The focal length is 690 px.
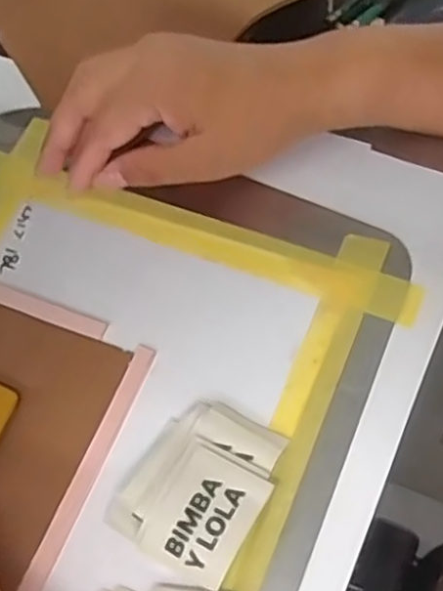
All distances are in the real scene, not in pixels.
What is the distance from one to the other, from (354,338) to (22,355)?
6.90 inches

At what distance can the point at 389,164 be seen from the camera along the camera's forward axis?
1.256 feet

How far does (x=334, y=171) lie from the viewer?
39.1cm

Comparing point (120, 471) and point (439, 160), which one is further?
point (439, 160)

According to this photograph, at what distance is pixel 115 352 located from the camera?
1.205 ft

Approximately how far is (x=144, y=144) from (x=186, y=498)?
6.95 inches

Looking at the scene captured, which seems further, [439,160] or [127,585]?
[439,160]

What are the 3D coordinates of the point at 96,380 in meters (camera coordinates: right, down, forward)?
(-0.064, 0.044, 0.364)

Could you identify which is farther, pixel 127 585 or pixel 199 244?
pixel 199 244

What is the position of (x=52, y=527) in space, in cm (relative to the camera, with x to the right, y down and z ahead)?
(-8.0, 11.1, 33.5)

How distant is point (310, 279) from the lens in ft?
1.181

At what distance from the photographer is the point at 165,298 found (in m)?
0.374

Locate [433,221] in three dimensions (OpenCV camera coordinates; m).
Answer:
(0.114, -0.040, 0.363)

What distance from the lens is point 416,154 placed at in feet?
1.247

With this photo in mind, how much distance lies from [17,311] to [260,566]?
0.188 meters

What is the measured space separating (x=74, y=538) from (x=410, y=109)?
0.266 m

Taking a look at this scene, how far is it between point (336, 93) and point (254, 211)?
0.079 metres

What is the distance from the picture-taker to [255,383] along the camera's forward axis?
13.64 inches

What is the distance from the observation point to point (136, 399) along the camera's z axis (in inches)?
14.00

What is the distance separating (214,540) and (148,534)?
3.3 centimetres

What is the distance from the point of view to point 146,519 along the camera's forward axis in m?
0.321
